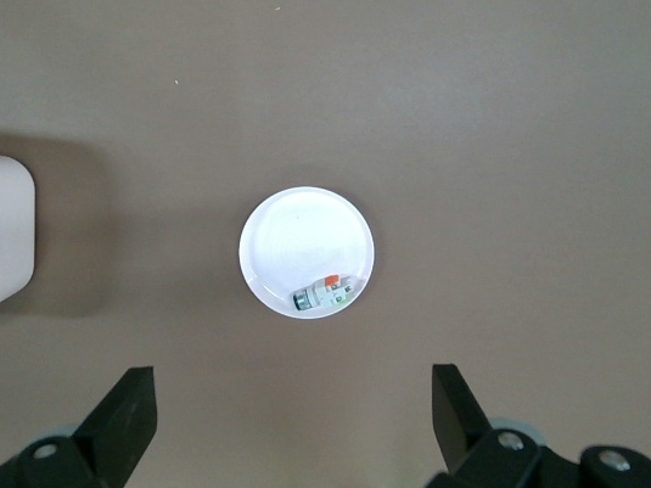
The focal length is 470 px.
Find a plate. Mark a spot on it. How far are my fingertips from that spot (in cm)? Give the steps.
Where the fingertips would meet: pixel (294, 374), depth ≈ 16.4 cm
Plate: pixel (304, 236), depth ≈ 65.6 cm
Ahead = object depth - fingertip depth = 65.6 - 16.4 = 49.2 cm
Right of the fingertips ≈ -1.8 cm
Down from the fingertips ≈ -1.3 cm
Distance = sqrt(ahead^2 + right^2 + down^2) = sqrt(49.2^2 + (-1.8)^2 + (-1.3)^2) = 49.3 cm
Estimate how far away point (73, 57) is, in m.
0.64
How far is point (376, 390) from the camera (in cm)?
68.5
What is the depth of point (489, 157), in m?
0.64
